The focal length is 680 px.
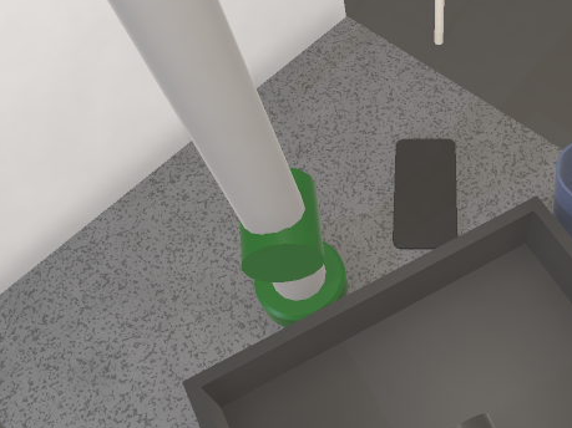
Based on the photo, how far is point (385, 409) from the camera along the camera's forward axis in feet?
2.215

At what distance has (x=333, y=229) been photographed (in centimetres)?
79.5

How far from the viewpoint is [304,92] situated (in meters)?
0.910

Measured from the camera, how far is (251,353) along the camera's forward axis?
2.152ft

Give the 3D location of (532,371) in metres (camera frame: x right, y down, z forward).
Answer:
(0.249, 0.160, 0.665)

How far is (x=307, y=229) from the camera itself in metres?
0.605

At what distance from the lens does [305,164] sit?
850 mm

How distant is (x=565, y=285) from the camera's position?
2.257ft

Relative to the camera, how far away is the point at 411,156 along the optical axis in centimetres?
81.8

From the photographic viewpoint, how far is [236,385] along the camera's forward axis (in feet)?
2.238
